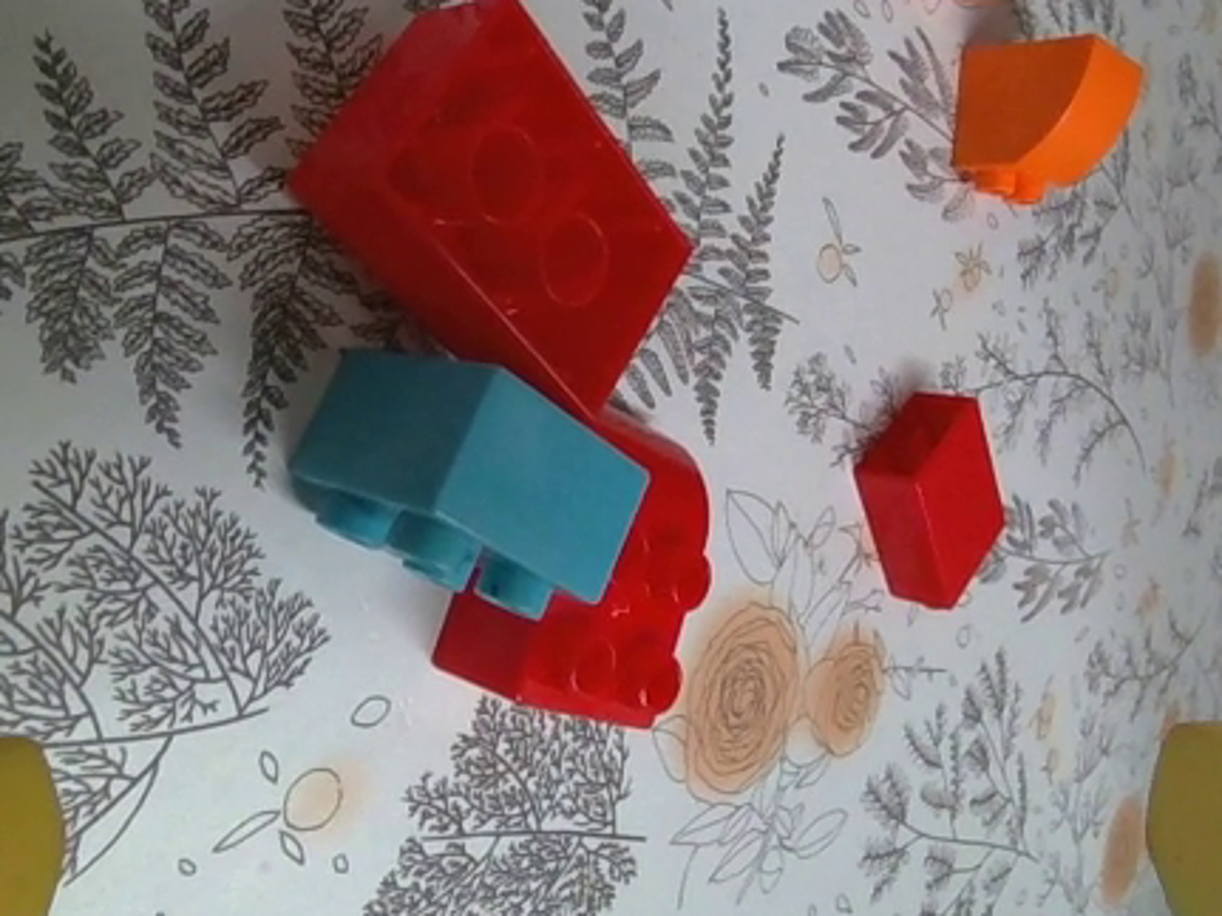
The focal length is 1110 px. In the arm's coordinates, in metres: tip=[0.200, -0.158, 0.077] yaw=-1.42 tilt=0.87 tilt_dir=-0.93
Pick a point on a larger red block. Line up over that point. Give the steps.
Larger red block: pixel (489, 219)
Going straight down, the gripper lands at: (222, 622)
Error right in the image ≈ 0.025 m
Error up in the image ≈ 0.051 m
Image right, in the arm's axes = (cos(yaw), sin(yaw)) = (cos(-1.42), sin(-1.42)) = (0.150, -0.989)
Image up, in the arm's axes = (-sin(yaw), cos(yaw)) = (0.989, 0.150)
Move = error right * image right + error up * image up = 0.025 * (0.150, -0.989) + 0.051 * (0.989, 0.150) = (0.054, -0.017) m
New position = tip + move = (0.200, -0.158) + (0.054, -0.017) = (0.254, -0.175) m
Distance to move = sqrt(0.054^2 + (-0.017)^2) = 0.057 m
Lined up to begin with (within 0.02 m)? 0.057 >= 0.02, so no
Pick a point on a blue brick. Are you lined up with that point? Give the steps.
Blue brick: pixel (474, 483)
Going straight down, the gripper lands at: (222, 622)
Error right in the image ≈ 0.015 m
Error up in the image ≈ 0.020 m
Image right, in the arm's axes = (cos(yaw), sin(yaw)) = (cos(-1.42), sin(-1.42)) = (0.150, -0.989)
Image up, in the arm's axes = (-sin(yaw), cos(yaw)) = (0.989, 0.150)
Move = error right * image right + error up * image up = 0.015 * (0.150, -0.989) + 0.020 * (0.989, 0.150) = (0.022, -0.012) m
New position = tip + move = (0.200, -0.158) + (0.022, -0.012) = (0.222, -0.170) m
Distance to move = sqrt(0.022^2 + (-0.012)^2) = 0.025 m
Lined up (within 0.02 m)? 0.025 >= 0.02, so no
